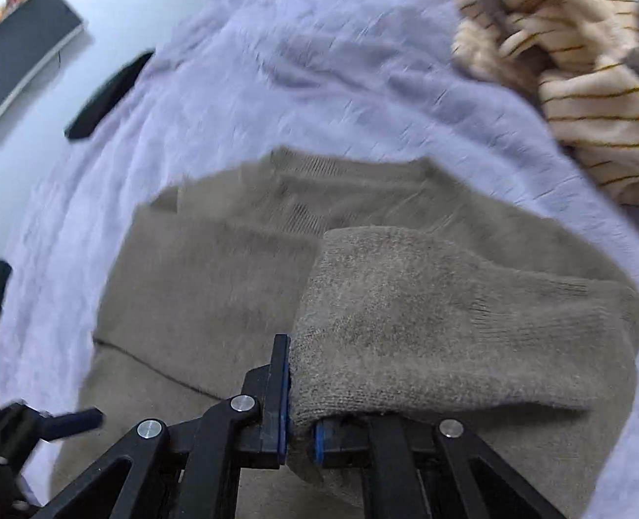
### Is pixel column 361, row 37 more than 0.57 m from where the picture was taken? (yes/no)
No.

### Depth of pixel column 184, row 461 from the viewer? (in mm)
58

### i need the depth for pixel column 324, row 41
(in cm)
26.9

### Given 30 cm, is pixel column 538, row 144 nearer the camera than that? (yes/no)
Yes.

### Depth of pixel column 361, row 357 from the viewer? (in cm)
8.7

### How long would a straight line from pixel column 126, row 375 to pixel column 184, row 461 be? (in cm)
18.3

